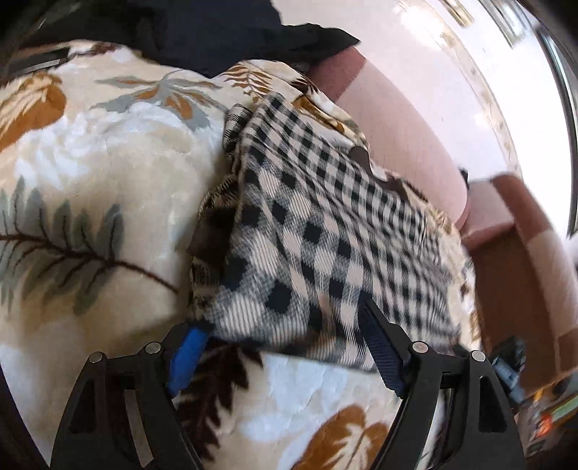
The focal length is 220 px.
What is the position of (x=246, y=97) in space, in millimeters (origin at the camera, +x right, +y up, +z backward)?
(-55, 191, -247)

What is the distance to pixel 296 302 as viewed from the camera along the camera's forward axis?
0.346 ft

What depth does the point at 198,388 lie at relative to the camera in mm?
87

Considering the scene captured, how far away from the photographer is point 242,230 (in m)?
0.10

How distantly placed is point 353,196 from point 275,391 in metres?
0.21

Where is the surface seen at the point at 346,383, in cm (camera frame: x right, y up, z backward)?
(4.7, -11.2, -14.6)

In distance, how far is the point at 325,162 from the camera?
238mm

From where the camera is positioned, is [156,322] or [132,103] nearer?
[156,322]

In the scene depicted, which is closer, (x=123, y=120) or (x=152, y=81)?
(x=123, y=120)

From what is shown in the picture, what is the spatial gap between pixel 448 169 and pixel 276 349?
80.0 centimetres

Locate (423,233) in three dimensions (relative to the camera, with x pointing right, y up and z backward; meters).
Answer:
(0.234, 0.014, -0.330)

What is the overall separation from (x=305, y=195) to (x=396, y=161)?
0.54 metres

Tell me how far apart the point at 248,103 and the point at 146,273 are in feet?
0.80

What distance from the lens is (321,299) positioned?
12.2 centimetres

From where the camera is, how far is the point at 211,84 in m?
0.21

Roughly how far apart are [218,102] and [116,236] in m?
0.19

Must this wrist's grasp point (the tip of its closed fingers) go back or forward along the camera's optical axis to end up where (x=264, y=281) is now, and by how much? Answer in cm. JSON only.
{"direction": "back", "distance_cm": 3.4}

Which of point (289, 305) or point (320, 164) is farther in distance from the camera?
point (320, 164)

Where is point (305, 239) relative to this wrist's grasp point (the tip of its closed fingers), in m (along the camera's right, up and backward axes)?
(0.011, 0.036, -0.003)

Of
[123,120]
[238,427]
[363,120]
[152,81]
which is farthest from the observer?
[363,120]

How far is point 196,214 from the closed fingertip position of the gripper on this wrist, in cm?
7.7

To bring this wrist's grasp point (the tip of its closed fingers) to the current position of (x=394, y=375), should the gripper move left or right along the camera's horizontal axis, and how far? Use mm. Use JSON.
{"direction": "right", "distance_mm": 41}

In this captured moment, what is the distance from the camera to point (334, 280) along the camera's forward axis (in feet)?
0.45

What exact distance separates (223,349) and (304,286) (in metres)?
0.06

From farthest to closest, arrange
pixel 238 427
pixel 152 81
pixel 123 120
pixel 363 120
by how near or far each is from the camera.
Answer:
pixel 363 120 > pixel 152 81 > pixel 123 120 > pixel 238 427

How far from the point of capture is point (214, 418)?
0.08m

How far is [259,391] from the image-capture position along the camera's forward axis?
0.345 feet
